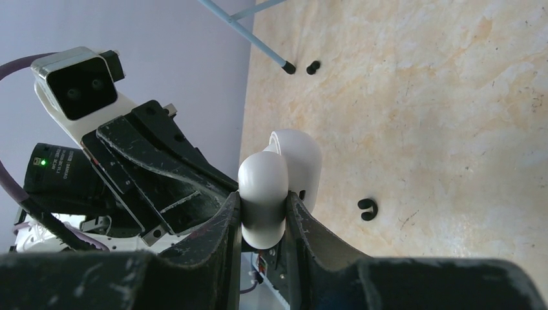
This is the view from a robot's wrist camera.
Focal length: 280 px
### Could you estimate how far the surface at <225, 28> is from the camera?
The camera is 86.0 cm from the surface at <225, 28>.

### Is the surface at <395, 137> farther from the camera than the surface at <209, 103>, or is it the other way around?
The surface at <209, 103> is more distant.

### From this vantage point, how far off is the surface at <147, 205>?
It's 22.0 cm away.

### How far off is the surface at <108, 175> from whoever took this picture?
Close to 20.4 cm.

